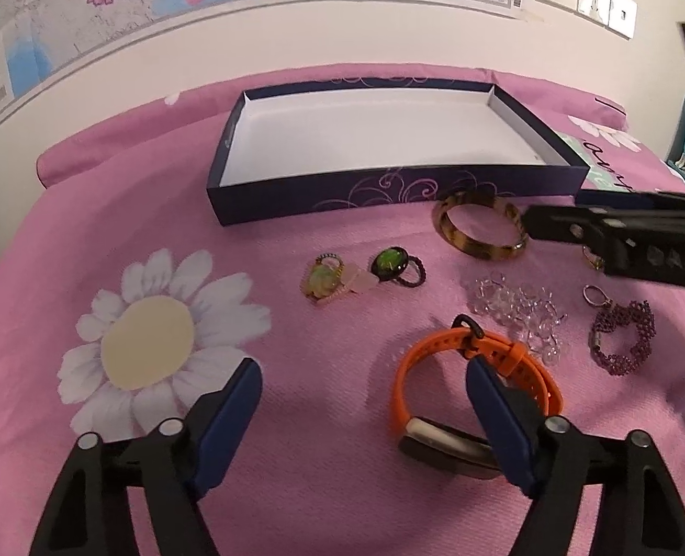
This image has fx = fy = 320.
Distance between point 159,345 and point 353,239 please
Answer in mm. I'd say 127 mm.
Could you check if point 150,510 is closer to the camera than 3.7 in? Yes.
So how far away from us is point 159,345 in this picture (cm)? Somewhere near 14.8 cm.
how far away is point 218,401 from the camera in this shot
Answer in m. It's about 0.084 m away.
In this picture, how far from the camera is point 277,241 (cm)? Depth: 19.4 cm.
